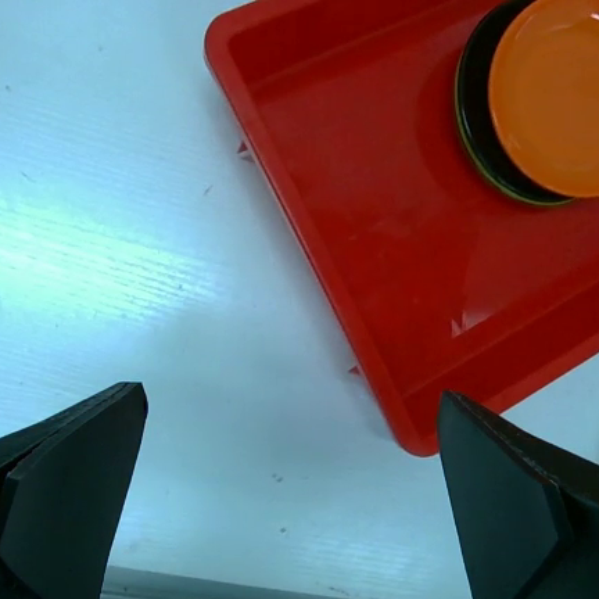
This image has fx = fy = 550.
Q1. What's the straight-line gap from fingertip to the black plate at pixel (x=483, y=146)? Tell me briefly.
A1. 319 millimetres away.

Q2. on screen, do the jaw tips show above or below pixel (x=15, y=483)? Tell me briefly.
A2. The jaw tips appear above pixel (x=15, y=483) in the image.

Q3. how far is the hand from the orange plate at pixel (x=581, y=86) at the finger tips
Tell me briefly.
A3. Approximately 394 millimetres.

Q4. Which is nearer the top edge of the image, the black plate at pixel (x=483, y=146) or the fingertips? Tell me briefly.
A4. The black plate at pixel (x=483, y=146) is closer to the top edge than the fingertips.

